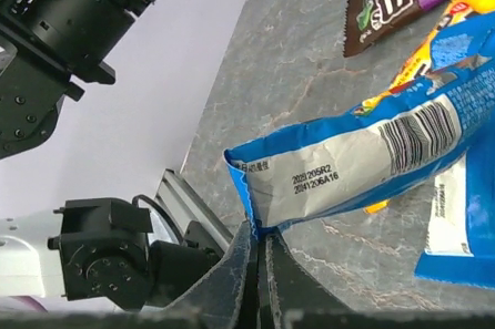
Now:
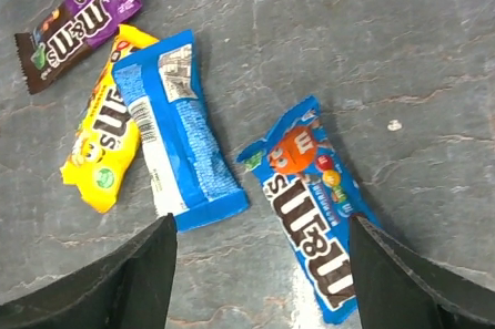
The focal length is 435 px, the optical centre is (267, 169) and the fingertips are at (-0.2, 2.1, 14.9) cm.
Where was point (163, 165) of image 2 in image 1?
[455, 183]
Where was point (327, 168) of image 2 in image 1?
out of view
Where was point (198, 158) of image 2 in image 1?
out of view
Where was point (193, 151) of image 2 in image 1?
out of view
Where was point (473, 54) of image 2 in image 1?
out of view
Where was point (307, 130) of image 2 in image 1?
out of view
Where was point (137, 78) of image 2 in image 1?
[459, 53]
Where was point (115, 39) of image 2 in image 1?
out of view
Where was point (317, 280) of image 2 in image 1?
out of view
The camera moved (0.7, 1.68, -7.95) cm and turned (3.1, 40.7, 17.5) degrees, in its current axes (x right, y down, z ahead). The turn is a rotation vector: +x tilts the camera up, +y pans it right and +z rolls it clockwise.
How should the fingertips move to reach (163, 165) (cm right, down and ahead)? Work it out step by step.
Match in image 1: (455, 183)
Lens distortion: small
Corrected for the turn = (455, 183) rotated by (-3.1, -40.7, -17.5) degrees = (136, 199)
Parallax in y = 199 − 165 = 34 px
Pixels from centre = 199 − 169 = 30 px
Depth = (focal length × move down − pixels from centre × move ahead) / parallax = (435 × 1.68 − 30 × (-7.95)) / 34 = (730.8 − (-238.5)) / 34 = 969.3 / 34 = 28.5 cm
Right of the camera = (x − centre x) × depth / focal length = (163 − 267) × 28.5 / 435 = -6.8 cm
Down from the camera = (y − centre y) × depth / focal length = (165 − 169) × 28.5 / 435 = -0.3 cm
From the fingertips = (right, down, depth) − fingertips = (-6.8, -0.3, 28.5) − (-0.2, 2.1, 14.9) = (-6.6, -2.4, 13.6) cm
Would the fingertips close on that exact spot? no
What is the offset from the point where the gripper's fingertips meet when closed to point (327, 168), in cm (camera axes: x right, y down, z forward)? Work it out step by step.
Match in image 1: out of view, so can't triangulate
Depth ≈ 24.5 cm
Right of the camera = (x − centre x) × depth / focal length = (327 − 267) × 24.5 / 435 = 3.4 cm
Down from the camera = (y − centre y) × depth / focal length = (168 − 169) × 24.5 / 435 = -0.1 cm
From the fingertips = (right, down, depth) − fingertips = (3.4, -0.1, 24.5) − (-0.2, 2.1, 14.9) = (3.6, -2.2, 9.6) cm
Would the fingertips close on that exact spot? no
